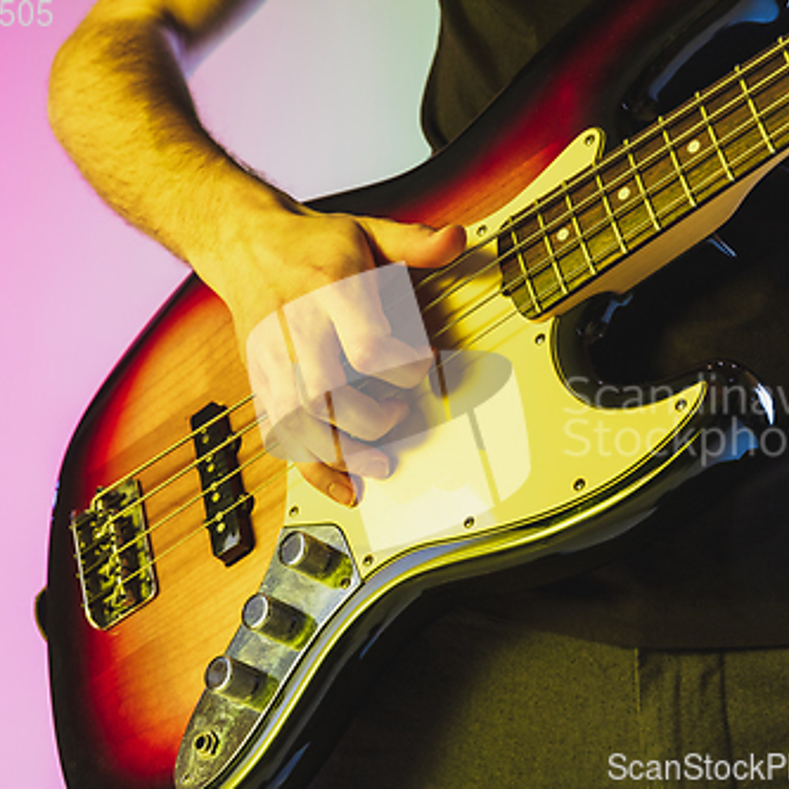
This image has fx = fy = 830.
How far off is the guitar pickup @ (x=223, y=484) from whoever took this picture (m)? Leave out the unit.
0.451
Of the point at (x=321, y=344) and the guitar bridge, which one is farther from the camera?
guitar bridge
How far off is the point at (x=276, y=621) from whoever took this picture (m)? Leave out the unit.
0.391
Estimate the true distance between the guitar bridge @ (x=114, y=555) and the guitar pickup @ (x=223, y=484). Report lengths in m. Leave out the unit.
0.089
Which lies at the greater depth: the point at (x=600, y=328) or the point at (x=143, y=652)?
point at (x=143, y=652)
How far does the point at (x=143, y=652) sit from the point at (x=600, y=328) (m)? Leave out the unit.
0.307
